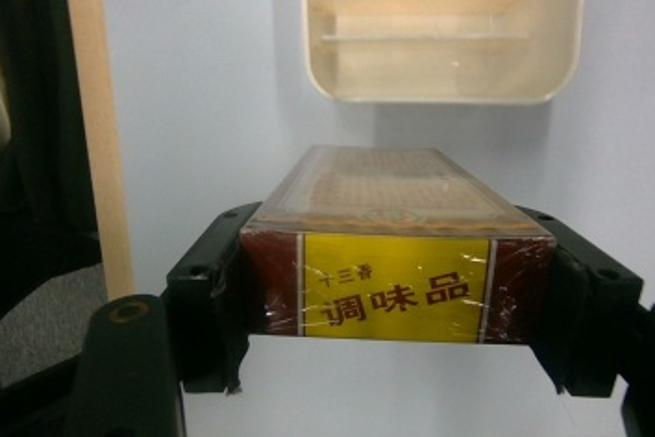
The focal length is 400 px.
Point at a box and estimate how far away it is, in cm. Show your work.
Position in the image: (395, 256)
Endpoints: (241, 237), (551, 250)
Size in pixels = √((551 − 241)² + (250 − 237)²) = 310 px
Physical size ≈ 5.9 cm
Distance from the camera = focal length × physical size ÷ size in pixels = 400 × 5.9 ÷ 310 = 7.6 cm
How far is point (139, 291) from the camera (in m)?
0.325
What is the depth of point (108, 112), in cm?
29.7
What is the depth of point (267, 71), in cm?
29.1
